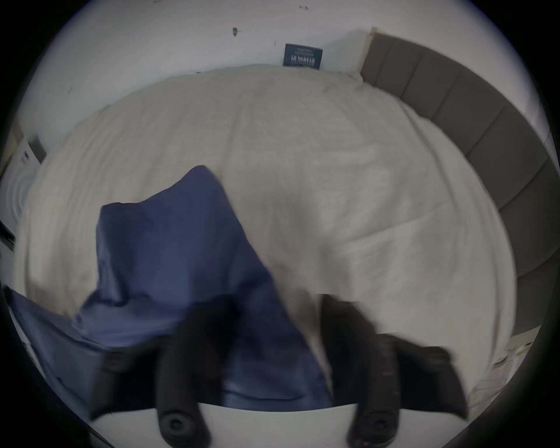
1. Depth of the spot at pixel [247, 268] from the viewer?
10.8 centimeters
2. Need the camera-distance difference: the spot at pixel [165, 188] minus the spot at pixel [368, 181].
-3.4 centimeters
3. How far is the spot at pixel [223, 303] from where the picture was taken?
9.5 centimeters
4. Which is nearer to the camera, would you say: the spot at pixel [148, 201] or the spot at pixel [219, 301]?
the spot at pixel [219, 301]
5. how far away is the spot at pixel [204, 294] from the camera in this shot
9.7 centimeters
